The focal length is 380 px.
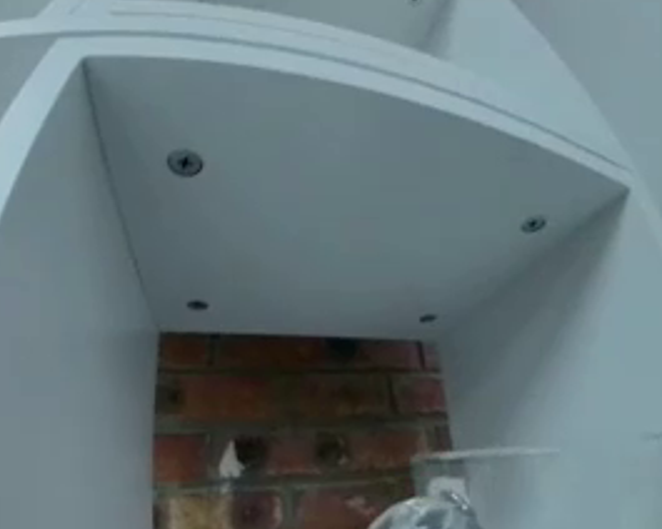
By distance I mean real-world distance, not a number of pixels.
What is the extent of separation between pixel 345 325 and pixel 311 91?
211 mm

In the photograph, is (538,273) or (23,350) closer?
(23,350)

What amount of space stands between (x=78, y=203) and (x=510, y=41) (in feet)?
1.127

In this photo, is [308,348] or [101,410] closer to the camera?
[101,410]

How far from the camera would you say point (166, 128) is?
0.479ft

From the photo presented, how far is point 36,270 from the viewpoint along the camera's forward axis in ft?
0.313

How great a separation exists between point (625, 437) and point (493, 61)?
320 mm

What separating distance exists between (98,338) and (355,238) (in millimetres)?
141

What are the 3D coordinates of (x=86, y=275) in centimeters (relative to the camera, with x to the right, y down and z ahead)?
(-9.5, 0.0, 13.6)

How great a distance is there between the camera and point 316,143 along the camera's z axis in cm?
16.1

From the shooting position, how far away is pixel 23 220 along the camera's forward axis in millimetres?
88

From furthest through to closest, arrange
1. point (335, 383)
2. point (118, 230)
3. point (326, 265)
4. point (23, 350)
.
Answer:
point (335, 383) → point (326, 265) → point (118, 230) → point (23, 350)

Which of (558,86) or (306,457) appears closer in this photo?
(558,86)

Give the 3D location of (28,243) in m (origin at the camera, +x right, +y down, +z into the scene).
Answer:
(-0.082, -0.010, 0.091)

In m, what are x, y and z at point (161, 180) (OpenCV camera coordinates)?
(-0.075, -0.040, 0.167)

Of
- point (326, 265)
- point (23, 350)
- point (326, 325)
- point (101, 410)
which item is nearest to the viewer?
point (23, 350)

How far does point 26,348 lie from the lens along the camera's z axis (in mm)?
86

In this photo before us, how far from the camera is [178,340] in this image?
14.75 inches

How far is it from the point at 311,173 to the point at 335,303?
0.128 m

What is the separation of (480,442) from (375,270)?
16.6 centimetres

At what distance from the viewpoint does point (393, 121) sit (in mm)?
155

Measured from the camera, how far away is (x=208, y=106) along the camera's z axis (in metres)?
0.141

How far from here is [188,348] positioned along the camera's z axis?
0.373 m
